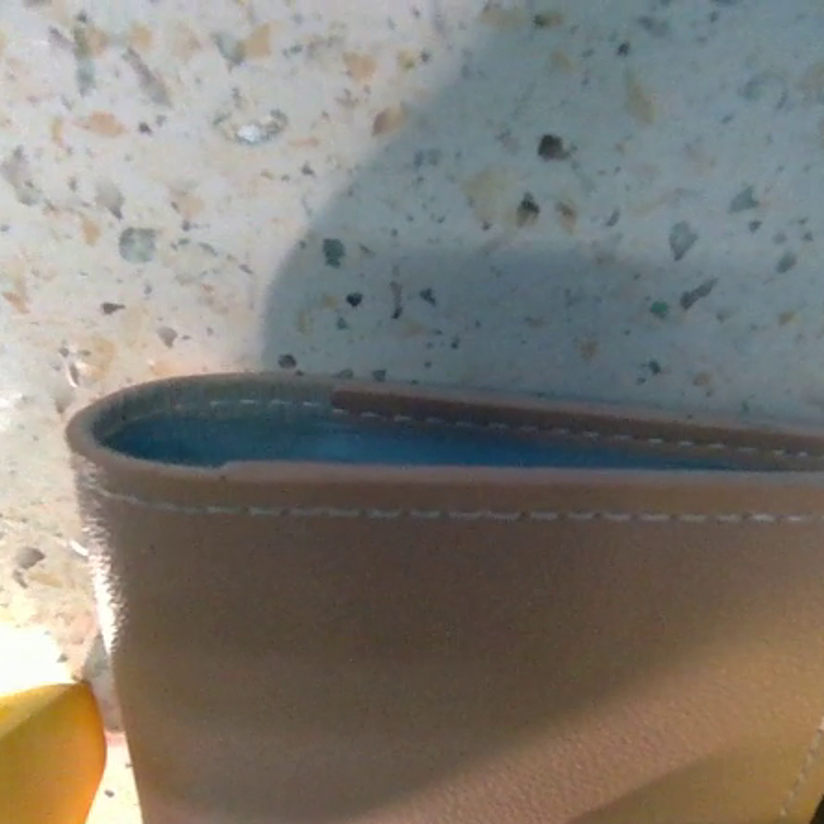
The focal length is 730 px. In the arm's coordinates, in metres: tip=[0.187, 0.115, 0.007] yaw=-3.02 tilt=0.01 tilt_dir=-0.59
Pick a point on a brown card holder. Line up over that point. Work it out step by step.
Brown card holder: at (441, 639)
Where the gripper would land: (457, 721)
Offset right in the image ≈ -0.001 m
Offset up in the image ≈ 0.029 m
Image right, in the arm's axes = (cos(yaw), sin(yaw)) = (cos(-3.02), sin(-3.02)) = (-0.993, -0.121)
Image up, in the arm's axes = (-sin(yaw), cos(yaw)) = (0.121, -0.993)
Move = offset right * image right + offset up * image up = -0.001 * (-0.993, -0.121) + 0.029 * (0.121, -0.993) = (0.005, -0.029) m
Goal = tip + move = (0.187, 0.115) + (0.005, -0.029) = (0.192, 0.086) m
Length of the move = sqrt(0.005^2 + (-0.029)^2) = 0.029 m
Lined up to begin with (within 0.02 m)? 0.029 >= 0.02, so no
